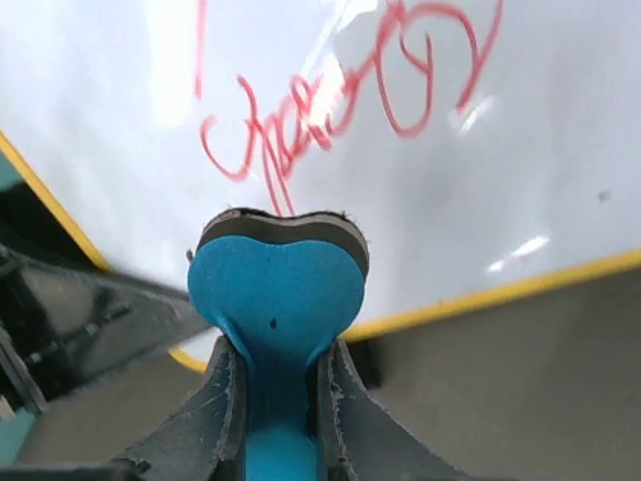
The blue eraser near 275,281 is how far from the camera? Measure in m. 0.121m or so.
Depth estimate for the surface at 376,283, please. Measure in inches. 9.0in.
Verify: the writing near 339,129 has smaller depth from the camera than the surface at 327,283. No
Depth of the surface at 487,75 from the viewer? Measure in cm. About 18.1cm from the camera.
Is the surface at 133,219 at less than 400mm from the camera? Yes
